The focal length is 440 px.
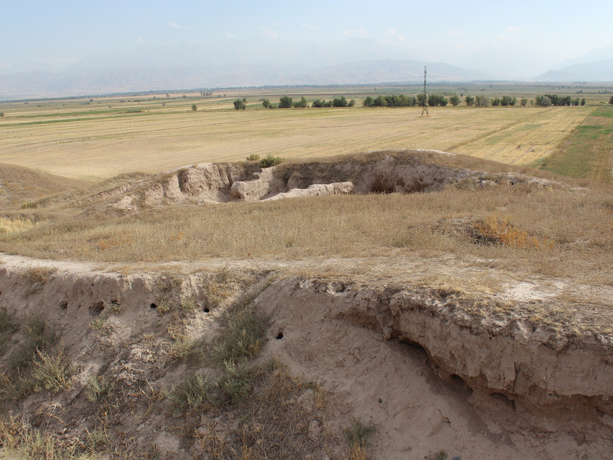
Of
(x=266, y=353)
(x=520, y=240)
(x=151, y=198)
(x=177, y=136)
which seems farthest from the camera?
(x=177, y=136)

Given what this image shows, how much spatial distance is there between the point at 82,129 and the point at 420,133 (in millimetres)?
58786

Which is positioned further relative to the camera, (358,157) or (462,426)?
(358,157)

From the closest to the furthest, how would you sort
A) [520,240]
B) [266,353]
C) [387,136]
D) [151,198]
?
[266,353], [520,240], [151,198], [387,136]

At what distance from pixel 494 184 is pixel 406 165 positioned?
5.43 m

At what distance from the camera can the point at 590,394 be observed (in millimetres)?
5982

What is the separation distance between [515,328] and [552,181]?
14836mm

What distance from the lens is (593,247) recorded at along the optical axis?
9.36m

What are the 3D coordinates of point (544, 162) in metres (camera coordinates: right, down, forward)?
(18.43, -5.25, 35.34)

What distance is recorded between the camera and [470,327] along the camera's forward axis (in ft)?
21.3

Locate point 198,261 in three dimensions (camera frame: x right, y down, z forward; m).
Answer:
(-2.47, 0.70, 9.83)

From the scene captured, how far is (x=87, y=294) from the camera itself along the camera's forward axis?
893 centimetres

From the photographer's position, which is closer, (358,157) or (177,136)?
(358,157)

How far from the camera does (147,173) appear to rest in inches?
1096

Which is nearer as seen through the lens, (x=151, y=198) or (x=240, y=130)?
(x=151, y=198)

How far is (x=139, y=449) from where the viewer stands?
22.6 feet

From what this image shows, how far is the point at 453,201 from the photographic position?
14723 millimetres

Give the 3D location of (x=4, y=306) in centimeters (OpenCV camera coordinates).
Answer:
(-675, 170, 943)

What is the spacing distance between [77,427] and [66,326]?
2.25m

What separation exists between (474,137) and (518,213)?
136 ft

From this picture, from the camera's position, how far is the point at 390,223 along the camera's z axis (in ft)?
39.5

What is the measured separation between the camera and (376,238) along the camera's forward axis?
35.0ft

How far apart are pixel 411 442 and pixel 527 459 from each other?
146 centimetres
